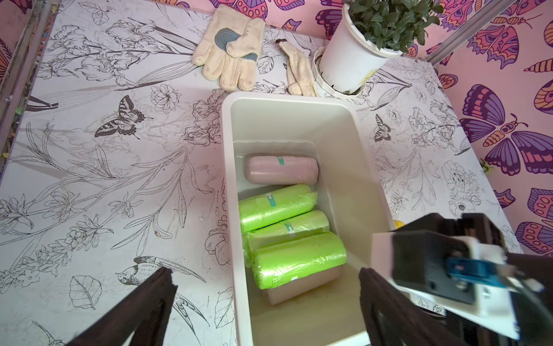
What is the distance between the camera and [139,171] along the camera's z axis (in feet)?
1.065

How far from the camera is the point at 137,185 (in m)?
0.317

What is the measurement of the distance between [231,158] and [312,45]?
1.596 ft

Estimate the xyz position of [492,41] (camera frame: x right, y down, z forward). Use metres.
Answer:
(0.707, -0.376, 0.609)

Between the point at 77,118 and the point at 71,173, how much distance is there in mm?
92

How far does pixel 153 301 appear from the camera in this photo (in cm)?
7.8

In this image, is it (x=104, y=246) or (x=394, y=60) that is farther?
(x=394, y=60)

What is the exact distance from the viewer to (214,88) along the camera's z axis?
41.9 centimetres

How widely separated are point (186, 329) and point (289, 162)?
0.928 ft

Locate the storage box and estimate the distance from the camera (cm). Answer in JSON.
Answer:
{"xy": [229, 125], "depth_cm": 24.0}

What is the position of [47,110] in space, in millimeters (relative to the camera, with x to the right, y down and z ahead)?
(-360, -91, 316)

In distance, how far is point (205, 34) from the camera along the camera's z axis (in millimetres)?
444

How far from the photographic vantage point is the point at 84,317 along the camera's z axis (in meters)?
0.250

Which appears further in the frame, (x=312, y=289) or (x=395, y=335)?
(x=312, y=289)

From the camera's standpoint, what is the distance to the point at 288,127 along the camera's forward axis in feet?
1.078

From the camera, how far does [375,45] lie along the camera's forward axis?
1.252 feet

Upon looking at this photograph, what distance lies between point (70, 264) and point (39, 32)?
0.398 m

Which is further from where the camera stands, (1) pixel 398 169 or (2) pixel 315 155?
(1) pixel 398 169
